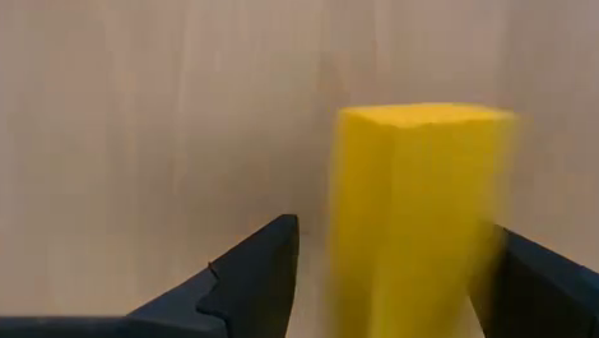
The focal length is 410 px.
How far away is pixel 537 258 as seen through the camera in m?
0.074

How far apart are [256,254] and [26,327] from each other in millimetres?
46

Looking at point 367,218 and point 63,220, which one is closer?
point 367,218

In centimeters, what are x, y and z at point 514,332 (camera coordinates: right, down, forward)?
(3.9, 2.9, 7.1)

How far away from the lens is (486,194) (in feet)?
0.264

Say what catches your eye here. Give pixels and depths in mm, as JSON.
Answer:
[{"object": "yellow block", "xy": [412, 246], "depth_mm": 79}]

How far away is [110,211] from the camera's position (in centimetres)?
13.4

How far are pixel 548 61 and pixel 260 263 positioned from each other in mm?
111

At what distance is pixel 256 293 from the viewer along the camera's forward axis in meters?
0.071

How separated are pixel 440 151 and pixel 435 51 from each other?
6.1cm

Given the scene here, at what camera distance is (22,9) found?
124 mm

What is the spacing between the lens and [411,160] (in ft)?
0.247

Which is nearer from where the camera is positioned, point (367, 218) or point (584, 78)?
point (367, 218)

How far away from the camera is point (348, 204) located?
0.089 metres

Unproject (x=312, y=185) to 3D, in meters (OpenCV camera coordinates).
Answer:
(0.005, 0.005, 0.132)

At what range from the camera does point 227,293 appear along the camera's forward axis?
0.066m

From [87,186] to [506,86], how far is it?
13.5cm
